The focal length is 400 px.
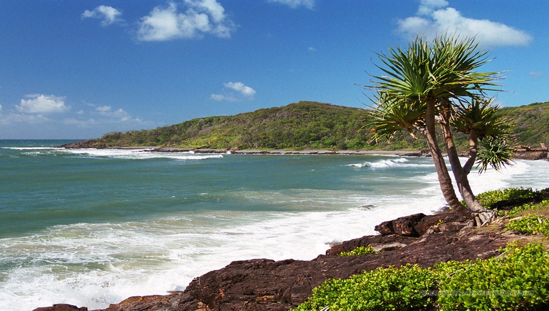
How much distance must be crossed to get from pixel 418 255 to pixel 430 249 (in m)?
0.39

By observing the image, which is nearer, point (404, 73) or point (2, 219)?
point (404, 73)

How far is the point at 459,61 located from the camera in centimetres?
794

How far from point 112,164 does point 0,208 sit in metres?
33.0

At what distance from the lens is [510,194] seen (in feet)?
34.4

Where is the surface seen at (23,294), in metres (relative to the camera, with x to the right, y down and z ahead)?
(-4.85, 2.69, 7.78)

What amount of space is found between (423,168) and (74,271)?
3719 centimetres

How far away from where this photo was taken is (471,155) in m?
8.65

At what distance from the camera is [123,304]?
6.98 meters

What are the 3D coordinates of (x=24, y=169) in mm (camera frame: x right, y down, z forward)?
(-25037, 1445, 40219)

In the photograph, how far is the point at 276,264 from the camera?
732 cm

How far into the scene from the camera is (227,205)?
18.5 meters

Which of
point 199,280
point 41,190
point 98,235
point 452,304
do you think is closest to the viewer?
point 452,304

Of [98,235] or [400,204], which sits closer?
[98,235]

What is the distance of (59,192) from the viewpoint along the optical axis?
77.4 ft

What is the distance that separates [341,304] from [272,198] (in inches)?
644

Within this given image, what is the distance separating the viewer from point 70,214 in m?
16.4

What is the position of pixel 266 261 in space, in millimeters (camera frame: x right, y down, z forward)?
(-147, 1960, 7406)

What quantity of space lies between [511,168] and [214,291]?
116ft

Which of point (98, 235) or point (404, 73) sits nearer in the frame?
point (404, 73)

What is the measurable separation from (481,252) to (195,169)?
3841 centimetres

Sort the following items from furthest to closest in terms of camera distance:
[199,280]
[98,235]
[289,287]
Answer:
1. [98,235]
2. [199,280]
3. [289,287]

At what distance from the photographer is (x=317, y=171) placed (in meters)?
38.4
